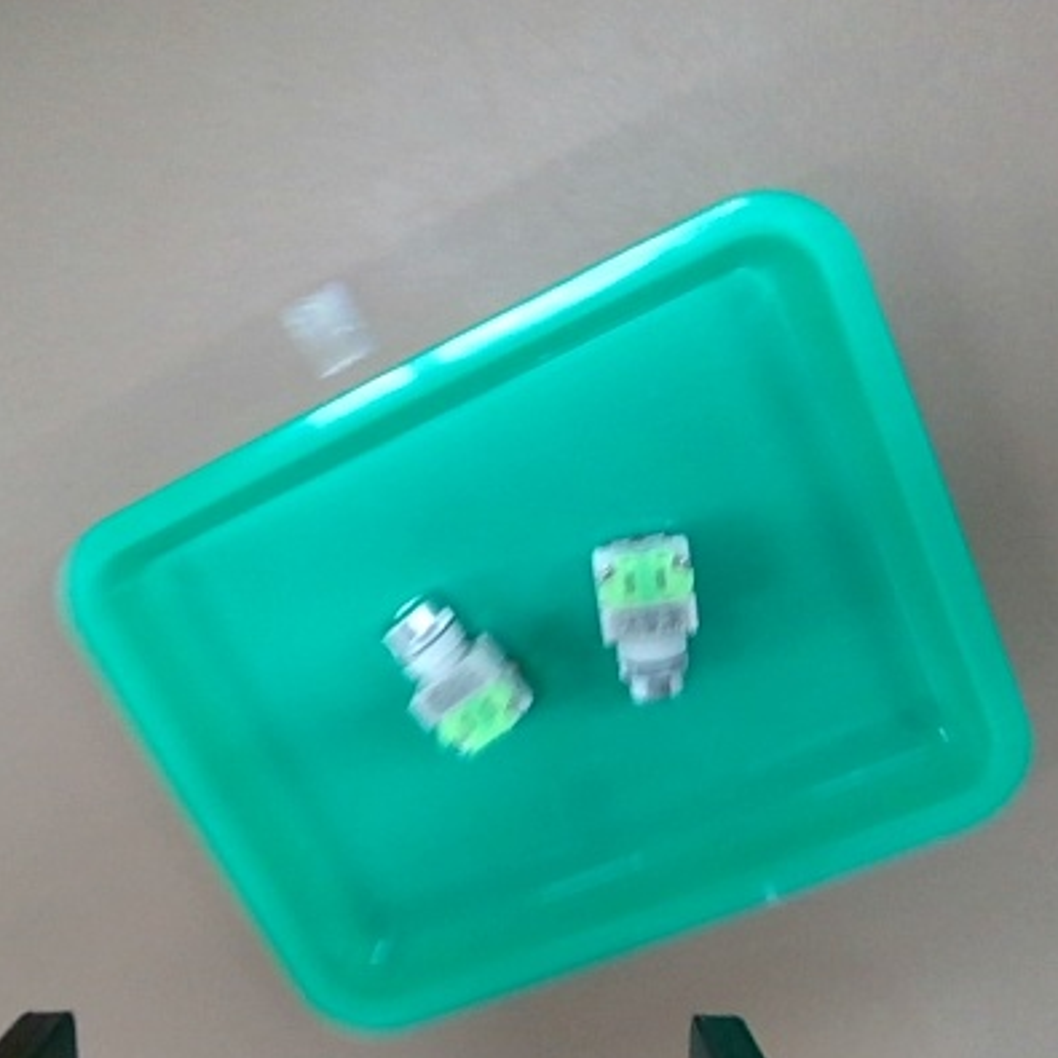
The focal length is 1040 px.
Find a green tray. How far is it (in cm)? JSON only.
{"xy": [847, 368], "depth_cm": 36.7}
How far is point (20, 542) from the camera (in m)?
0.45
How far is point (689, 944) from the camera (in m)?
0.49
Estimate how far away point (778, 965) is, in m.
0.49
